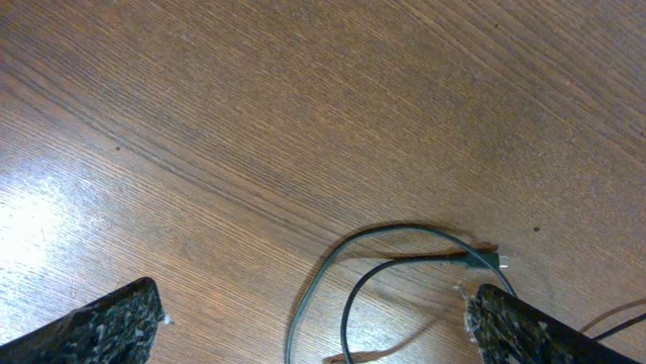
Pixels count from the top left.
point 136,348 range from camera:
3.3in
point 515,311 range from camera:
3.1in
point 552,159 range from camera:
9.1in
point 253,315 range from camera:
9.8in
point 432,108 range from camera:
8.6in
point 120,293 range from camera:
3.1in
